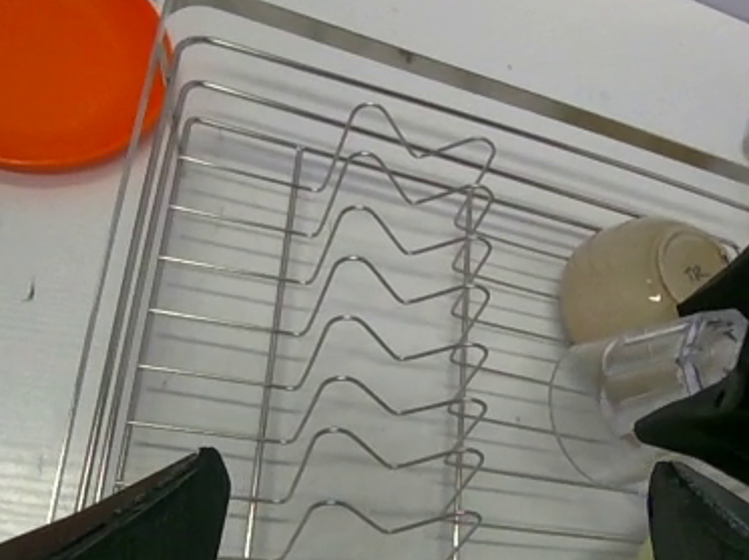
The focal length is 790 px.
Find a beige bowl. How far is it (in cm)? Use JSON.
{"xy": [627, 275], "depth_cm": 46.7}
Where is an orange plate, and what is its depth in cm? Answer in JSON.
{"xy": [3, 39], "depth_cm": 42.4}
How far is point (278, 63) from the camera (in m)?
0.50
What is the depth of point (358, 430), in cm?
44.5
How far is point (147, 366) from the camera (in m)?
0.41
